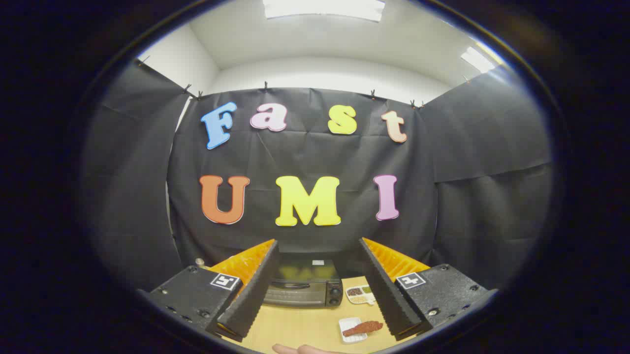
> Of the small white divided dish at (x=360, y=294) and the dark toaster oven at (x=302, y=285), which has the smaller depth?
the dark toaster oven
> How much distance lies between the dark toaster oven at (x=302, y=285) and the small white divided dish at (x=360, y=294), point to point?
32.9 cm
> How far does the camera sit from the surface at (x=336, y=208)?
84.2 cm
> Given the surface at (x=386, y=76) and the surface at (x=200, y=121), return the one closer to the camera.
the surface at (x=200, y=121)
